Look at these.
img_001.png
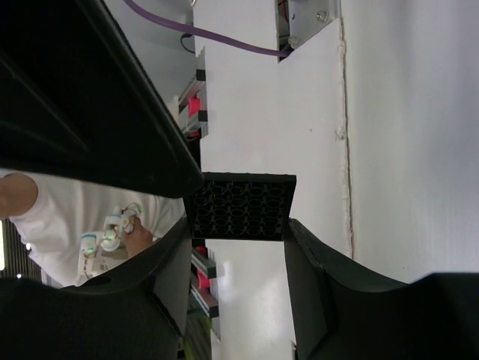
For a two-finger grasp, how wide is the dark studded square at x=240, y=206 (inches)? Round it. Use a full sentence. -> From the image, the width of the dark studded square at x=240, y=206 is estimated at 2 inches.
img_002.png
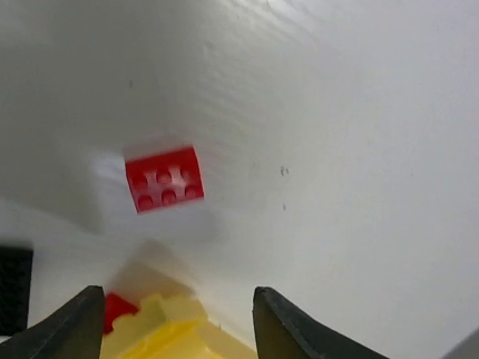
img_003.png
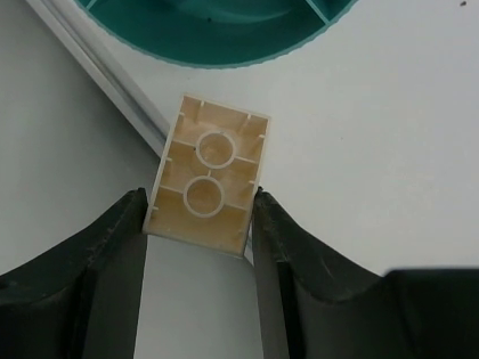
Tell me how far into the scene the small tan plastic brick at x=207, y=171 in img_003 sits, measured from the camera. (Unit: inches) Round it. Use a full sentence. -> The small tan plastic brick at x=207, y=171 in img_003 appears at a camera distance of 6 inches.
